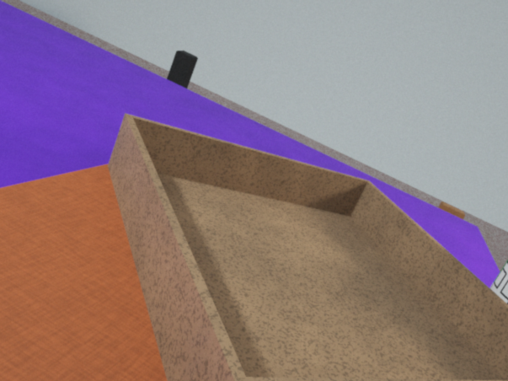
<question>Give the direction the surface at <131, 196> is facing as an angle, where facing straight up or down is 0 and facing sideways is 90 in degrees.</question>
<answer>90°</answer>
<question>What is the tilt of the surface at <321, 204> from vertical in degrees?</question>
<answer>1°</answer>
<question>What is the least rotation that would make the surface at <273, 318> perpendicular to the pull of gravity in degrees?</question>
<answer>0°</answer>
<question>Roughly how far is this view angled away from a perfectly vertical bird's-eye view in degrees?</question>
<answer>71°</answer>
